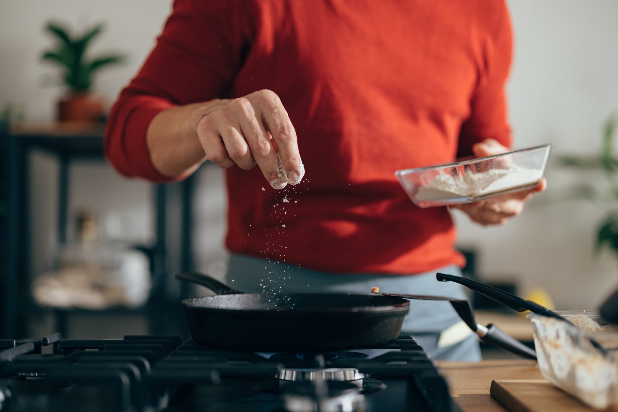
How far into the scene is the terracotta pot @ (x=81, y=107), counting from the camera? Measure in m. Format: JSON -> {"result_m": 2.551}
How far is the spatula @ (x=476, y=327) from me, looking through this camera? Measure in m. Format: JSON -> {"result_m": 0.995}
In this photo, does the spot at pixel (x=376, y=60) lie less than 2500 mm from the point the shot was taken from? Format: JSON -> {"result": true}
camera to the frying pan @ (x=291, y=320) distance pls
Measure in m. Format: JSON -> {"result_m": 0.845}
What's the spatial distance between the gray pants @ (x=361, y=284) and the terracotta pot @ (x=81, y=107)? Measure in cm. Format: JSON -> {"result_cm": 161.5}
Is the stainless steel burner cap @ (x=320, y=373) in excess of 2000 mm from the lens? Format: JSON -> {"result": false}
